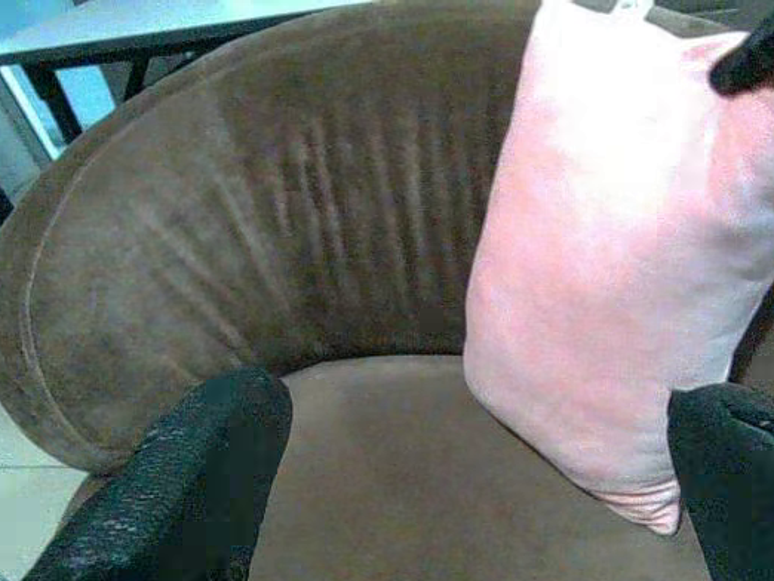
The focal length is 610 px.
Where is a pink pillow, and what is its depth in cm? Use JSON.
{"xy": [651, 200], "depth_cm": 40.4}
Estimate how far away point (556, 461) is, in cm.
55.5
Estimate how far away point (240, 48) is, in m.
0.66
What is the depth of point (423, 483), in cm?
57.4
